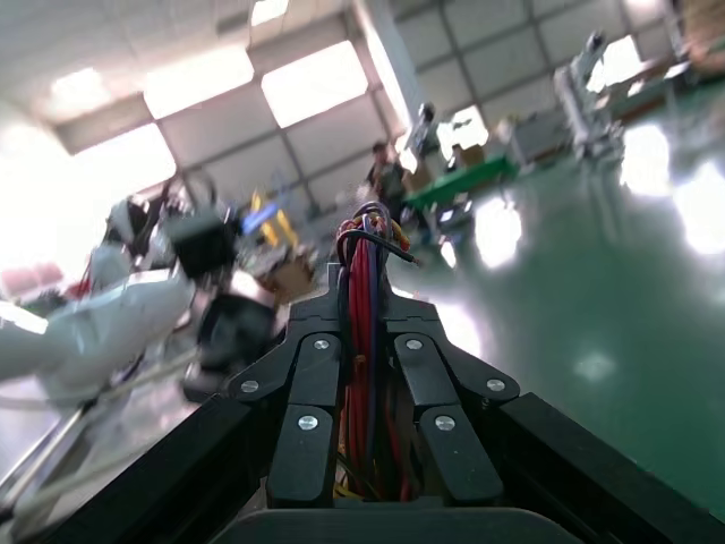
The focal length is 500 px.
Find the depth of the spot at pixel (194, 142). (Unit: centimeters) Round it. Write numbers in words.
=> five hundred eight centimetres
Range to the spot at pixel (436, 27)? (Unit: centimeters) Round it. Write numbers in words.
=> five hundred forty-seven centimetres
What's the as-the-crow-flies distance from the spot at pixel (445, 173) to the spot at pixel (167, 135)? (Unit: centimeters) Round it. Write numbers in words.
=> two hundred eighty-nine centimetres
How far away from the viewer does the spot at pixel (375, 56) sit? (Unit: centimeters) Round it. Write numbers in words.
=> five hundred twenty-three centimetres
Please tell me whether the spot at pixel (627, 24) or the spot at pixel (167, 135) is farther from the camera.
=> the spot at pixel (627, 24)
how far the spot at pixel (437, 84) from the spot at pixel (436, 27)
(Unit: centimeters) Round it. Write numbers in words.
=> fifty-nine centimetres
